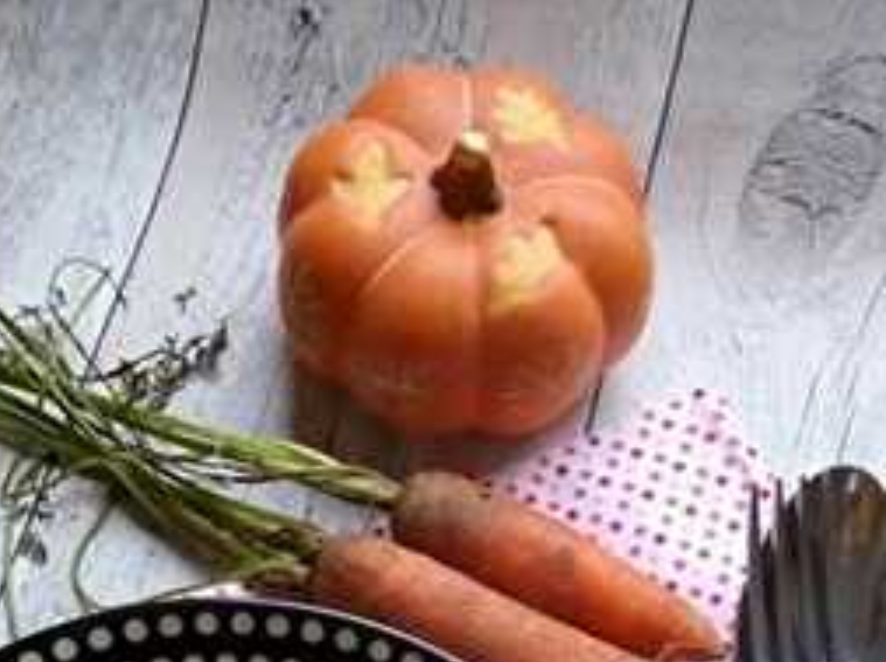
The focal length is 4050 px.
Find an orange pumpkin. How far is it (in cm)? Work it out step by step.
Position in the image: (464, 250)
Opposite edges: (281, 215), (649, 285)
Size in the image = sqrt((649 - 281)**2 + (285 - 215)**2) = 375 px
Actual size ~ 9.2 cm
Depth = focal length * actual size / size in the image = 4050 * 9.2 / 375 = 99.4 cm
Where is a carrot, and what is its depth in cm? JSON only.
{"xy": [516, 653], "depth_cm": 98.4}
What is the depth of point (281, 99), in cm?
107.0
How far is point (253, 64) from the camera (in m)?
1.07
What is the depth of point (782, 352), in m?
1.04
